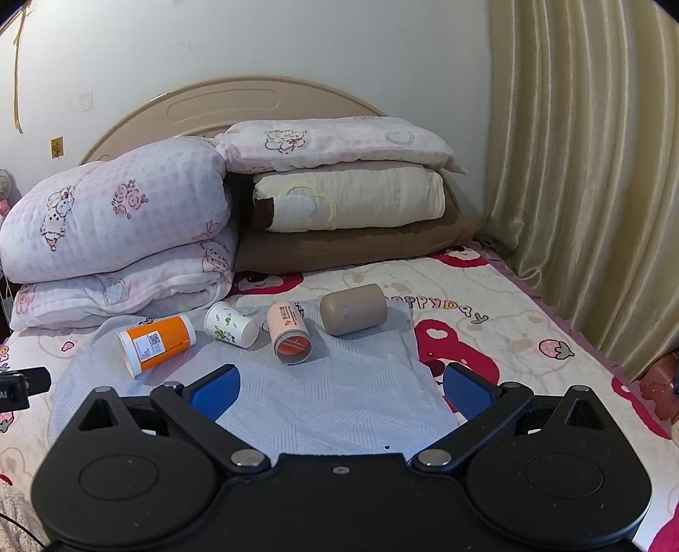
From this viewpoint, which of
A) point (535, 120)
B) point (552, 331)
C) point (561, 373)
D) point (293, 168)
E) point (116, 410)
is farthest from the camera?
point (535, 120)

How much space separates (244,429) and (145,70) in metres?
1.209

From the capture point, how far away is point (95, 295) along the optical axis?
0.550 m

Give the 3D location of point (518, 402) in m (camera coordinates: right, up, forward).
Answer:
(0.049, -0.030, 0.074)

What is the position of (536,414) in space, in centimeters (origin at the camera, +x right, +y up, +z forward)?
(5.6, -3.4, 7.3)

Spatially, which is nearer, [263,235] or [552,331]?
[552,331]

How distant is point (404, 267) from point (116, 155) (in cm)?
106.2

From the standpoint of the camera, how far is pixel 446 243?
822 millimetres

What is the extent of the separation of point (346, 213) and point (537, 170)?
2.531ft

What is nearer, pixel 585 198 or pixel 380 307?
pixel 380 307

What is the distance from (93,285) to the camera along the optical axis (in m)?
0.554

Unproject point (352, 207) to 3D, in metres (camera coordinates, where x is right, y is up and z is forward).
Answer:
(0.027, 0.203, 0.715)

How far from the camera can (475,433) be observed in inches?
2.45

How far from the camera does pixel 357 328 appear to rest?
53.8 cm

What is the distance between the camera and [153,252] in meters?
0.574

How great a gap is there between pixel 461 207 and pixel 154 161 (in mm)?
1219

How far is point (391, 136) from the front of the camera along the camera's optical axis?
702 millimetres

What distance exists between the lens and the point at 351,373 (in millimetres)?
474

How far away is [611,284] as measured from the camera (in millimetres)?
616

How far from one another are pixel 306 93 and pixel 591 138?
3.031ft

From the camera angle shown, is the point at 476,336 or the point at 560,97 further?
the point at 560,97

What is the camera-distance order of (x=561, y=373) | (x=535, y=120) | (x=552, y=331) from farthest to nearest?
(x=535, y=120) > (x=552, y=331) > (x=561, y=373)

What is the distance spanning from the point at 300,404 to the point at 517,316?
0.497 metres
